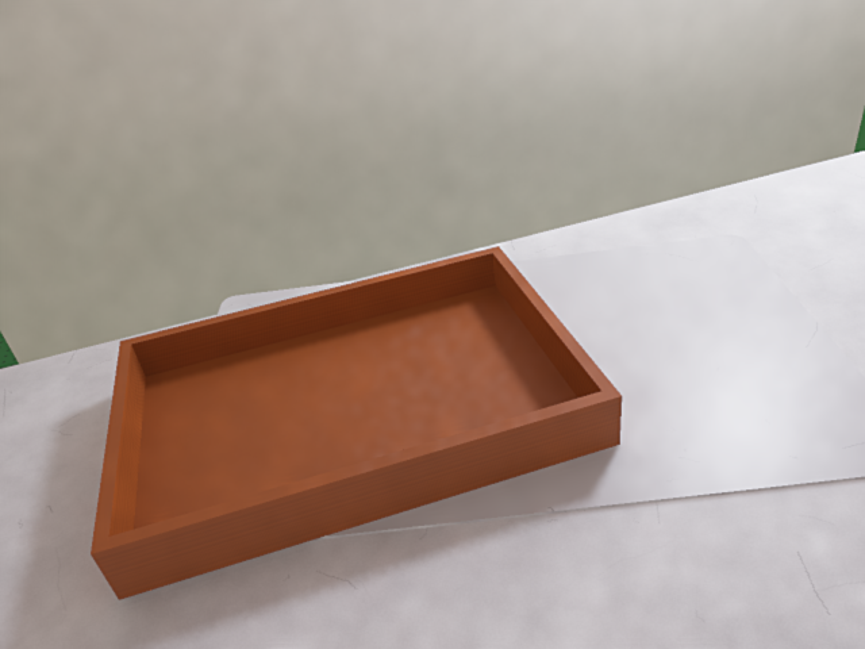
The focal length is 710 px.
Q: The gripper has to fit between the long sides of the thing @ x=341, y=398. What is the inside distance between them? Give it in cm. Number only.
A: 18.2
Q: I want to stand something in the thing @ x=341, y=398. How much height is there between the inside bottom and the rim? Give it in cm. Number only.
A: 3.1
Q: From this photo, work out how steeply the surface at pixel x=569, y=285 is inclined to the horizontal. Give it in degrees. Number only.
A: 0
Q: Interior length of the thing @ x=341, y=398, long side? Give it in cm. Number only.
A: 27.9
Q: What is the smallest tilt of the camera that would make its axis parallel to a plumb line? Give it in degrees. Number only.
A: 55
